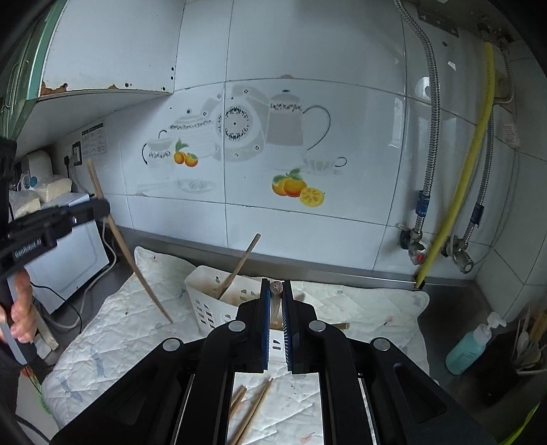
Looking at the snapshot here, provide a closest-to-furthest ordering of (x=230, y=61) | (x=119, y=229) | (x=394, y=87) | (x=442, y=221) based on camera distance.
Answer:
1. (x=394, y=87)
2. (x=230, y=61)
3. (x=442, y=221)
4. (x=119, y=229)

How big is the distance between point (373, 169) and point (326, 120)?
119 millimetres

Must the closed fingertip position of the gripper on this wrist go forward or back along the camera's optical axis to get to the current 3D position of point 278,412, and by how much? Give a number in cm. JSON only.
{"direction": "forward", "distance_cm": 12.0}

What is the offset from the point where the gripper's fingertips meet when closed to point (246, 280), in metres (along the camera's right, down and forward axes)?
(-0.045, 0.044, 0.219)

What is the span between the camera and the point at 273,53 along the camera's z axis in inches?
10.80

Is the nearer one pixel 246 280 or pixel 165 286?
pixel 246 280

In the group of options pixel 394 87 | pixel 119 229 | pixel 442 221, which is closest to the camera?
pixel 394 87

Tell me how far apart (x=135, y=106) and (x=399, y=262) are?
0.722m

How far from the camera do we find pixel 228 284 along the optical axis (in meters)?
0.351

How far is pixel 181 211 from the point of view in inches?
18.52

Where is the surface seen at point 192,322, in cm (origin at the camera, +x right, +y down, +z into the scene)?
(-17.5, 19.6, 40.7)

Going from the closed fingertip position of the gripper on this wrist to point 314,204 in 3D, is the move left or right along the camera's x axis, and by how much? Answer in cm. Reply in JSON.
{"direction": "right", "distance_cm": 7.7}

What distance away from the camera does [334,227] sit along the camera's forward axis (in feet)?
1.317

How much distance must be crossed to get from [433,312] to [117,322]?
780mm

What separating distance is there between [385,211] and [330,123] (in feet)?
0.624

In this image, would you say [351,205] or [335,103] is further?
[351,205]

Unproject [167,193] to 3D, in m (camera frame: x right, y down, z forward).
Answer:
(-0.252, -0.094, 0.456)

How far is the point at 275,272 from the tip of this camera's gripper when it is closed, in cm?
32.6

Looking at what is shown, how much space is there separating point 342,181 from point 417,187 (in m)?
0.151

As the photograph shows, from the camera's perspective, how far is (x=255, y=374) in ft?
1.035

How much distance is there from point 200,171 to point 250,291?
0.262 meters

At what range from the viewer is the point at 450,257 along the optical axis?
1.159ft

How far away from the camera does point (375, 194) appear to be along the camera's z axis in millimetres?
352

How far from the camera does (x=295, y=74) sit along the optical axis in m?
0.287

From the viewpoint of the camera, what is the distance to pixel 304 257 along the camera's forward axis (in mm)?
449

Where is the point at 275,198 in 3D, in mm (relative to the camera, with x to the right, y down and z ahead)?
(5, -66, 403)
